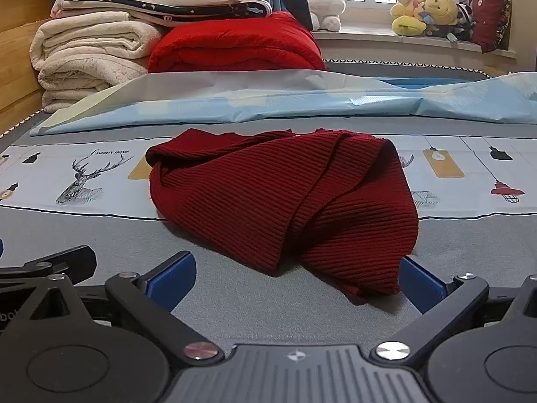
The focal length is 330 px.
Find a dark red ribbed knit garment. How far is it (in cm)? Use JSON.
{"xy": [284, 201], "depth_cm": 39.3}
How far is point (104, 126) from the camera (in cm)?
86.8
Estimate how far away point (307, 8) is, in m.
1.07
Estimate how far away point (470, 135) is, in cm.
73.9
